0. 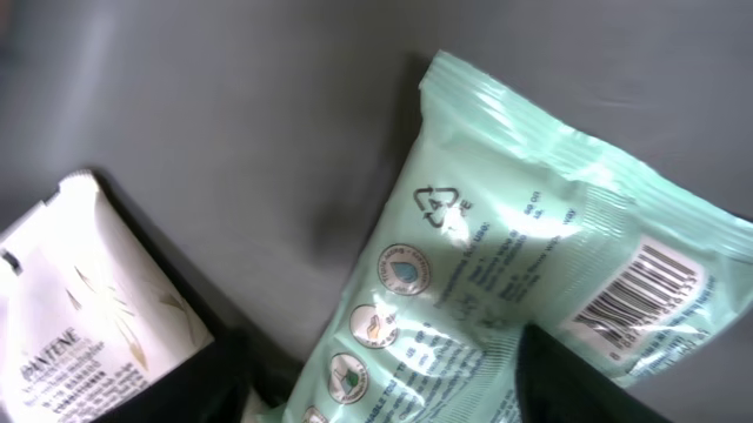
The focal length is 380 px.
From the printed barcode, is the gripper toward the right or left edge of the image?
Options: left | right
left
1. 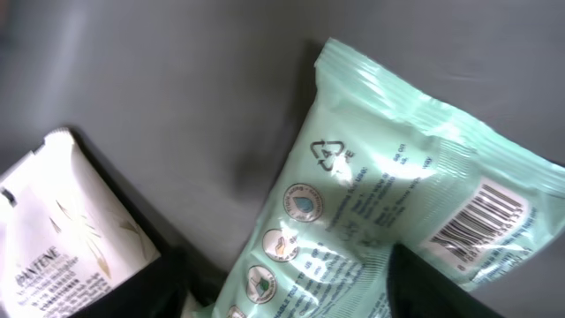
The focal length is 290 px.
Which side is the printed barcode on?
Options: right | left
right
